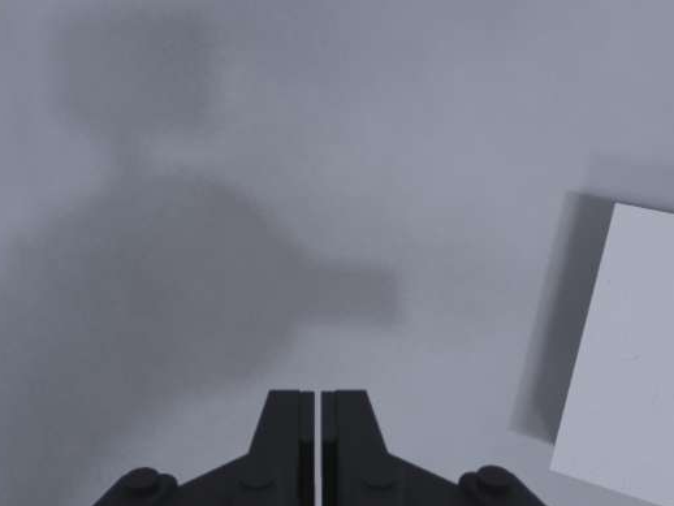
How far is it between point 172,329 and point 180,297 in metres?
0.013

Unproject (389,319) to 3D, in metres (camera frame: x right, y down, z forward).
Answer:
(0.018, 0.022, 0.247)

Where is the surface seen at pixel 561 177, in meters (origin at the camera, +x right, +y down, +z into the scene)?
(0.069, -0.023, 0.225)

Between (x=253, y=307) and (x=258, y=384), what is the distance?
2.8 centimetres

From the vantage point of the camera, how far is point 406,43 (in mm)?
239

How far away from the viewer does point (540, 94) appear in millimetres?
226

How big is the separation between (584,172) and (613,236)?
0.030 metres

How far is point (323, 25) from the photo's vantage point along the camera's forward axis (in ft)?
0.816

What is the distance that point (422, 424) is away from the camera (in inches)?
9.63

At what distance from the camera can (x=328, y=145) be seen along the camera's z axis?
0.822 feet

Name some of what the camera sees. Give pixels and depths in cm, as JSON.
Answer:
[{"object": "block", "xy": [657, 366], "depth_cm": 19.8}]

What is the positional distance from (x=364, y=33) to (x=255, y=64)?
42 millimetres

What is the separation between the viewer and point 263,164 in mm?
259

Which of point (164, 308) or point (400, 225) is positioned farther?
point (164, 308)

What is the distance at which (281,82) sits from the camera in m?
0.255

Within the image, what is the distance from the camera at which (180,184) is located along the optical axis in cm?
27.2

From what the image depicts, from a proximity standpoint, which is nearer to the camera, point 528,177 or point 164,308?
point 528,177
